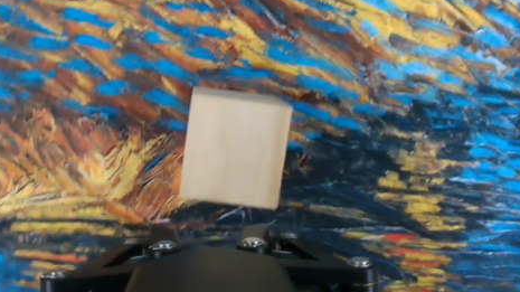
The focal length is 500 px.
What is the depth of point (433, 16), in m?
0.355
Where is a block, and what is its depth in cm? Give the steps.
Pixel: (235, 147)
Edges: (228, 204), (243, 92)
Span in the image = sqrt((243 - 228)^2 + (204 - 92)^2) = 113 px
Real span: about 6.7 cm
Depth = focal length * real span / span in the image = 500 * 6.7 / 113 = 29.6 cm
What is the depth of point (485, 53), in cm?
35.9
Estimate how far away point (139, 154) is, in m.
0.357
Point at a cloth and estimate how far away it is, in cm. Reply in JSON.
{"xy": [18, 66], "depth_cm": 34.6}
